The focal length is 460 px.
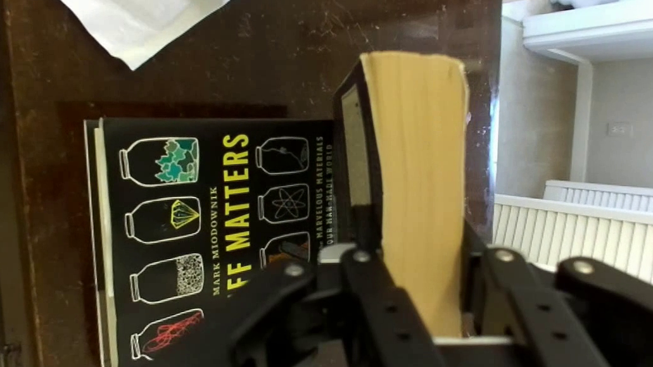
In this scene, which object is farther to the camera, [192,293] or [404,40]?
[404,40]

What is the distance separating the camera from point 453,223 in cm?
13.7

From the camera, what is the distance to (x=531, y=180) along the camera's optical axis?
8.967ft

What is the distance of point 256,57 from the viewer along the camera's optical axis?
320 mm

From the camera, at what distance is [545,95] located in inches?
108.19

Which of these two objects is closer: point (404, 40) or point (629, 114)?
point (404, 40)

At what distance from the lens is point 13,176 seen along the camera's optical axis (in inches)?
9.19

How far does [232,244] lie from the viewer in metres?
0.288

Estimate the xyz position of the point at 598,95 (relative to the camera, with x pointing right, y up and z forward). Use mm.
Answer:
(1701, 549, 2904)

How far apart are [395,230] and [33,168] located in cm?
19.8

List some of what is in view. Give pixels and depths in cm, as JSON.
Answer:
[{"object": "thick paperback", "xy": [423, 157], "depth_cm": 13.3}]

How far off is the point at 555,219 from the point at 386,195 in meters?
2.003

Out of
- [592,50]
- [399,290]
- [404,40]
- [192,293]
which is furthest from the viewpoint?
[592,50]

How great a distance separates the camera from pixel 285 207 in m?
0.314

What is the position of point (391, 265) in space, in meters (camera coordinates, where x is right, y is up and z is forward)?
(0.019, -0.024, 0.135)

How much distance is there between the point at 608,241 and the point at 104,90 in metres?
1.914

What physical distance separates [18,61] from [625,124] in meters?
3.226

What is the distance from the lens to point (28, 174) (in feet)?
0.767
